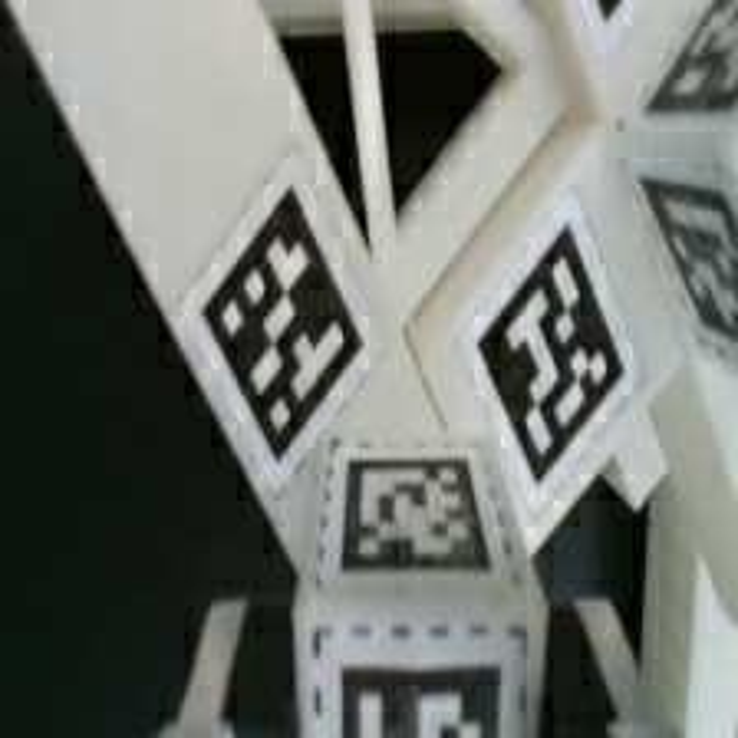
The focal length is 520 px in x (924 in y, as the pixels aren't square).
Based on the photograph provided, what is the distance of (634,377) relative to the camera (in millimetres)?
101

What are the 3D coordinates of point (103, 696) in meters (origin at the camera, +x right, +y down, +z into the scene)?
(-0.104, 0.072, 0.201)

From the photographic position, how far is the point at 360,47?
3.75 inches

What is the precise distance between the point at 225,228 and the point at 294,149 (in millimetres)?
14

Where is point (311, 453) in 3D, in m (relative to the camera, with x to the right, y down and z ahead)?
(-0.012, 0.009, 0.096)

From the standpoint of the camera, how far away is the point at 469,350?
9.9cm

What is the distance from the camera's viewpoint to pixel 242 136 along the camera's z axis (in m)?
0.087

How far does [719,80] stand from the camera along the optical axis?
77mm

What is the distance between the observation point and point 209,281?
0.090 metres

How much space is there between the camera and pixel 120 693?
0.659ft

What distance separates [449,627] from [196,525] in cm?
15.2

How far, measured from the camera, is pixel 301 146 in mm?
88

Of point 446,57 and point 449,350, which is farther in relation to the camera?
point 446,57

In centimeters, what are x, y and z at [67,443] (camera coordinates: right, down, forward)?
(-10.8, 1.6, 18.4)

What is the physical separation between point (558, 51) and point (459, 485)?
0.177 ft

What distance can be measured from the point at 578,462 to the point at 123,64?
9.1 centimetres

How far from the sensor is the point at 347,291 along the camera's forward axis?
0.303 ft

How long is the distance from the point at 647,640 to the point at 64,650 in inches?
8.85

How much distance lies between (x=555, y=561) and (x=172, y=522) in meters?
0.144

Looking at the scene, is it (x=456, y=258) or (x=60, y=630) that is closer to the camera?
(x=456, y=258)
